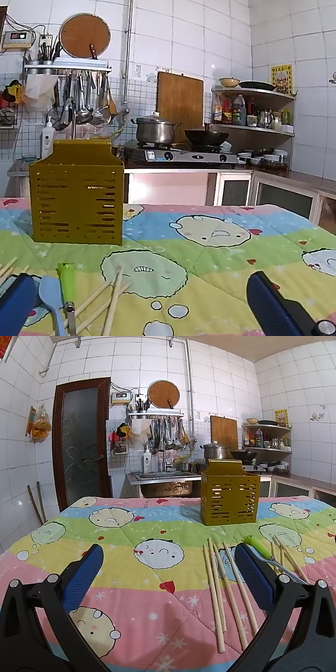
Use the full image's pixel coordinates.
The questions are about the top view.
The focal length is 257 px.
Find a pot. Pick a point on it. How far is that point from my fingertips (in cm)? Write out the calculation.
Where the fingertips would meet: pixel (142, 268), depth: about 12.9 cm
Pot: pixel (154, 130), depth: about 151.8 cm
Forward = object depth - fingertip depth = 151.8 - 12.9 = 138.9 cm
Right of the fingertips: about 9.2 cm
Down from the fingertips: about -44.8 cm
Total distance = sqrt(forward^2 + right^2 + down^2) = sqrt(138.9^2 + 9.2^2 + (-44.8)^2) = 146.2 cm
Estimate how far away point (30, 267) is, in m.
0.32
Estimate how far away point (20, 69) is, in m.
1.44
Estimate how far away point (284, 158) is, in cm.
187.2
